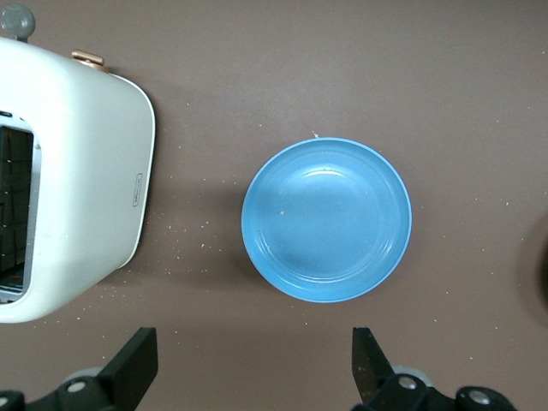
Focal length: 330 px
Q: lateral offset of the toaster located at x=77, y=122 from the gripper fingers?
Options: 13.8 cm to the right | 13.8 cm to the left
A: 13.8 cm to the left
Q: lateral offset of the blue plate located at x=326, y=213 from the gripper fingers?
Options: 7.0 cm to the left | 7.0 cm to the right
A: 7.0 cm to the right
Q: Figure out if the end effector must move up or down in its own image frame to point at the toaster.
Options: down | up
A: up
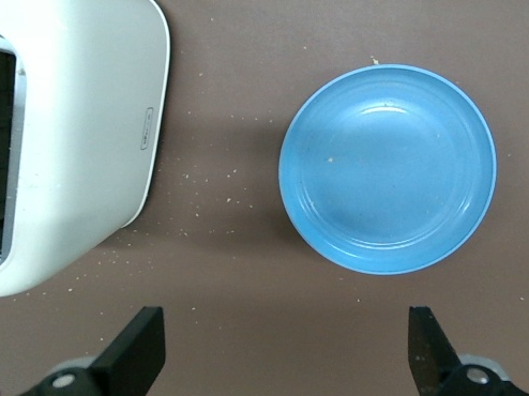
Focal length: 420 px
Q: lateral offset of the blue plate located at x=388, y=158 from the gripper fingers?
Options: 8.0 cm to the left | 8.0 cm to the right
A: 8.0 cm to the right
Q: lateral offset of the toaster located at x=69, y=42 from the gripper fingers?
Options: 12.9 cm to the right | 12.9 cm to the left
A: 12.9 cm to the left
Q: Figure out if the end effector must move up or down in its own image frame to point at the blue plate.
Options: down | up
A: up
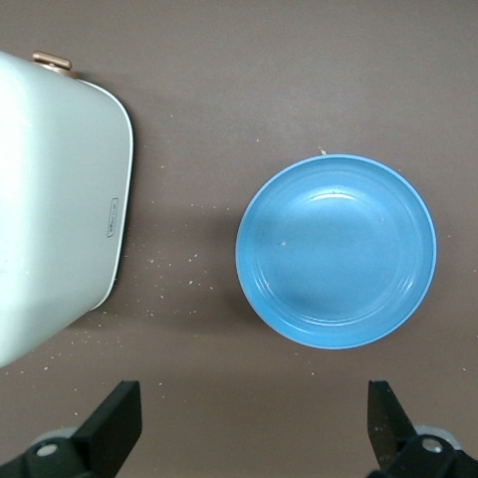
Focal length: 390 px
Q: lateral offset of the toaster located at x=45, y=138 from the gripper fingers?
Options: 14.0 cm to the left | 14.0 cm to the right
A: 14.0 cm to the left
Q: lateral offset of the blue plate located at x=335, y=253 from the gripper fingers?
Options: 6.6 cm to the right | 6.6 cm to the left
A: 6.6 cm to the right
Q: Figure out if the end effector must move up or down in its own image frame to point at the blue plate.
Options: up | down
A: up
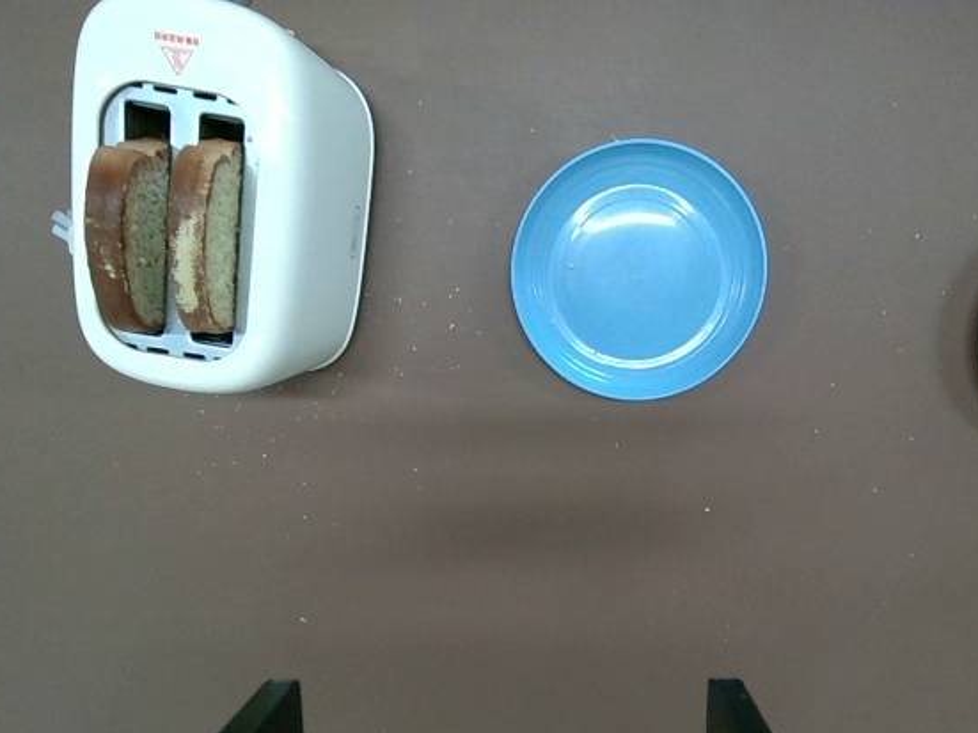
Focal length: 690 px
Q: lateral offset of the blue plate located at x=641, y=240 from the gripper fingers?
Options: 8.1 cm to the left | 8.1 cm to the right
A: 8.1 cm to the right
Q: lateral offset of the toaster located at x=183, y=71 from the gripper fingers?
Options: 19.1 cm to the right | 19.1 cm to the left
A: 19.1 cm to the left
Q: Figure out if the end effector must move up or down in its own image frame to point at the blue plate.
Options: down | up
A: up
